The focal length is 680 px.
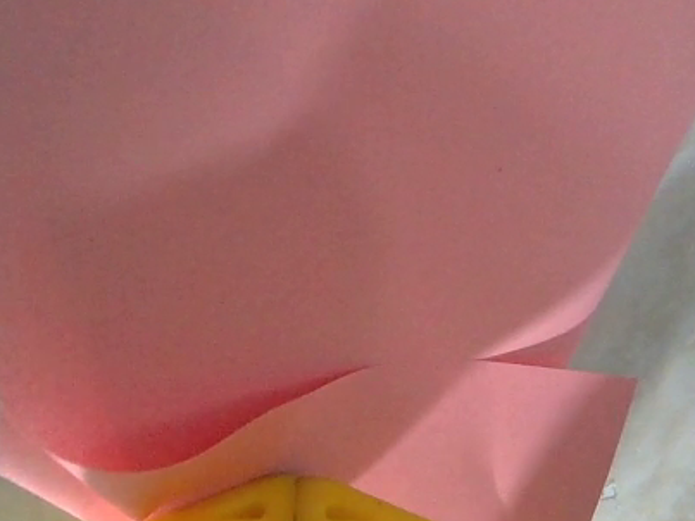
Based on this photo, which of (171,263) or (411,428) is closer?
(171,263)

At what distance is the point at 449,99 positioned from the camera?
0.08 meters

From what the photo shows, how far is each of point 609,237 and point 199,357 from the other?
77mm

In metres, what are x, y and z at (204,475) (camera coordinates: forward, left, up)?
(0.078, 0.017, -0.025)

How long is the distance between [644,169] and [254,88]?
0.261ft

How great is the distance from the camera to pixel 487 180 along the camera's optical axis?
0.09 m

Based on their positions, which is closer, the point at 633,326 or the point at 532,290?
the point at 532,290

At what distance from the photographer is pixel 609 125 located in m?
0.10

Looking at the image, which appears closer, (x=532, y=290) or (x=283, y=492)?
(x=283, y=492)

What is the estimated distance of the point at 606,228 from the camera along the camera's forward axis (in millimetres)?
115

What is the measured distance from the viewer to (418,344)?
0.09 metres

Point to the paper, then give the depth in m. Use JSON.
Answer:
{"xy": [318, 137], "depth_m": 0.067}

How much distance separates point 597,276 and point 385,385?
0.160ft

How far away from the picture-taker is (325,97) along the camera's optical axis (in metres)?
0.07

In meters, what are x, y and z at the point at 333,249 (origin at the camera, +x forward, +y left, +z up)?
(0.076, 0.002, 0.001)

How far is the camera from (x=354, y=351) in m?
0.09

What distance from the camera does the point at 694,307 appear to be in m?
0.16

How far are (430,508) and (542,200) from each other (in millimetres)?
52
